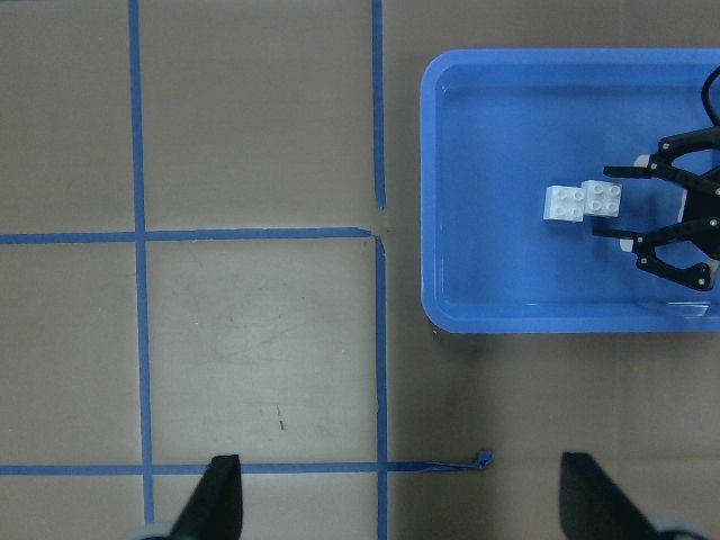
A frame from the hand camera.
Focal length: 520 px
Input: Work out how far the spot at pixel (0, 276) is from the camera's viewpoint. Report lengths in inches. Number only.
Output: 20.8
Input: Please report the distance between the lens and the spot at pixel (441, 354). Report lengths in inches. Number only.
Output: 20.8
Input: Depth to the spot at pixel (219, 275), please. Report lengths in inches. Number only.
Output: 20.7
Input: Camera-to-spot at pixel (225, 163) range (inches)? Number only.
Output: 20.6
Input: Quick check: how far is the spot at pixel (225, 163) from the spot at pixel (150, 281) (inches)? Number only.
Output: 5.6
